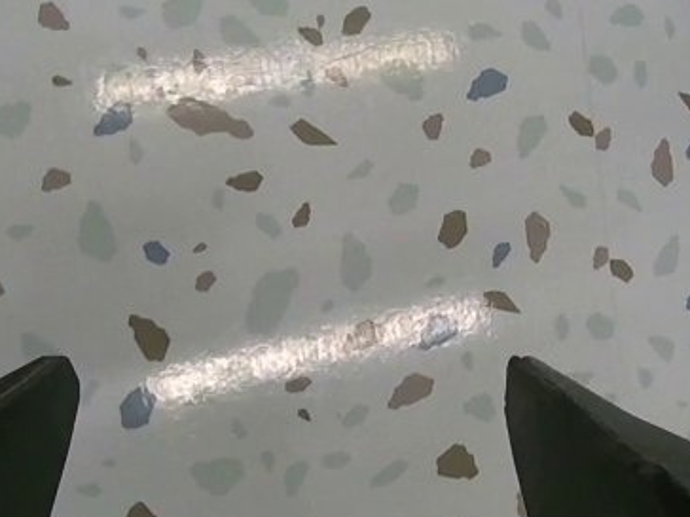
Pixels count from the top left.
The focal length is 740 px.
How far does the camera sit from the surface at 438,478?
about 31 cm
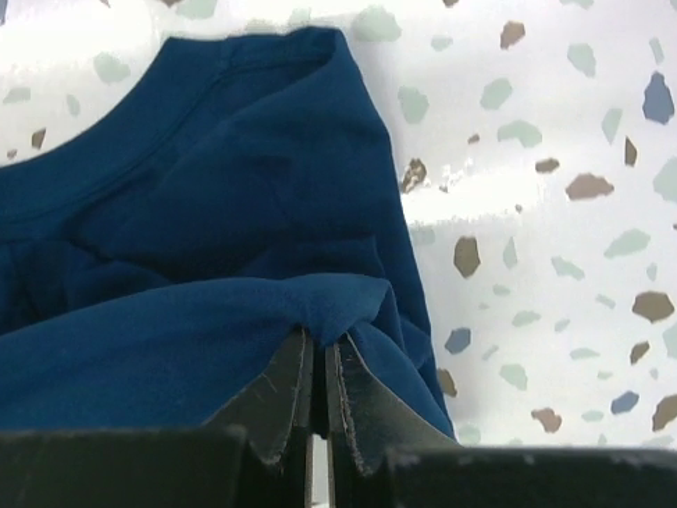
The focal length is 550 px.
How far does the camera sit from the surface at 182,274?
about 25 cm
